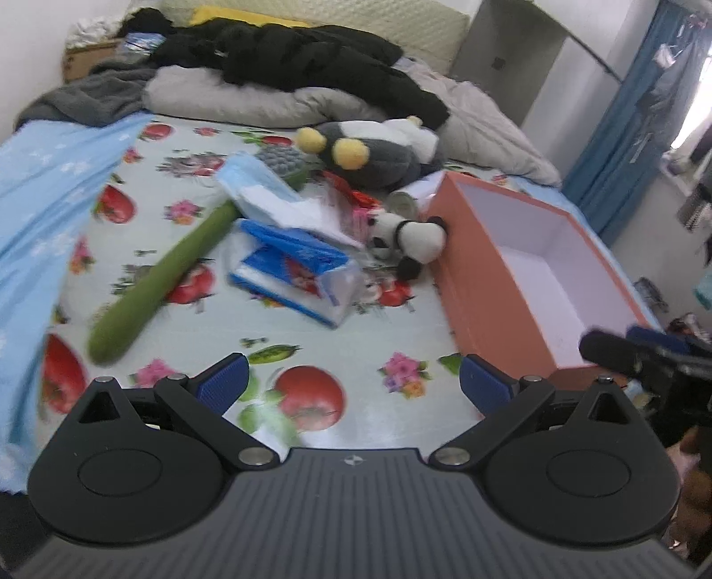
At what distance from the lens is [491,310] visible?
0.35 metres

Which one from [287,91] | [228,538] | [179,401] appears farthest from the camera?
[287,91]

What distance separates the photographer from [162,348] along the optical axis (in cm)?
28.9

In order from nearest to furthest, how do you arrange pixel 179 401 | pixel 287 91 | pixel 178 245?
1. pixel 179 401
2. pixel 178 245
3. pixel 287 91

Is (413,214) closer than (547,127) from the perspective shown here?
Yes

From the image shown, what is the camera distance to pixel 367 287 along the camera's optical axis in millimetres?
438

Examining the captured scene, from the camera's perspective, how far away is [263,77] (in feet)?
2.22

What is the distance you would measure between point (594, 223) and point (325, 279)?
248.9 centimetres

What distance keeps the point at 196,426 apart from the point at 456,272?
1.346ft

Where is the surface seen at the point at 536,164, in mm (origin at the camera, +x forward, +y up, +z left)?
(966, 399, -616)

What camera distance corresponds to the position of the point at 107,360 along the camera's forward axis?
24.8 cm

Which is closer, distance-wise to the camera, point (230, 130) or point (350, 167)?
point (350, 167)

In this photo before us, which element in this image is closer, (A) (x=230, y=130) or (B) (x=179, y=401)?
(B) (x=179, y=401)

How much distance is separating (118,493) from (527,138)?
242.6 cm

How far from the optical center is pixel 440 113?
72.1cm

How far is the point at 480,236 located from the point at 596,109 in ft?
8.00

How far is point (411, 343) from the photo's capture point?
391 millimetres

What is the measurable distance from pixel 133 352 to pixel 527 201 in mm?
635

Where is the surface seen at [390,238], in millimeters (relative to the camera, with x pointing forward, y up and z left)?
(466, 61, -48)

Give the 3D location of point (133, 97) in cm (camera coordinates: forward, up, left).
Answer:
(59.1, 45.2, 54.5)

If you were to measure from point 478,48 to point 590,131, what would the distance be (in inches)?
41.89

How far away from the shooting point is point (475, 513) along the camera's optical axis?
42mm

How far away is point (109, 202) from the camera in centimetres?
35.8
